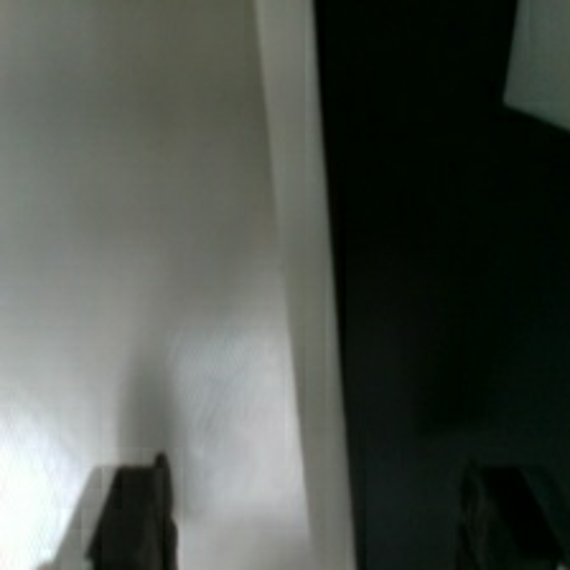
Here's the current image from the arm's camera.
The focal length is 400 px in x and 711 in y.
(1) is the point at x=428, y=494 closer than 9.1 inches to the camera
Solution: yes
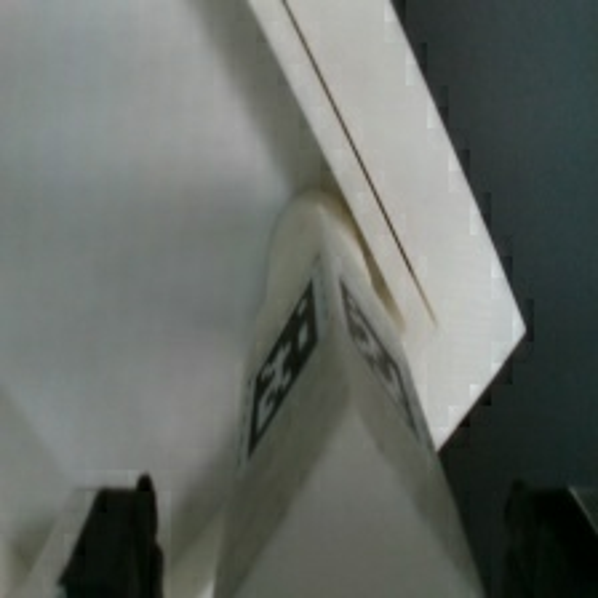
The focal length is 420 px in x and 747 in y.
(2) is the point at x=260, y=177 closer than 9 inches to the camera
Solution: yes
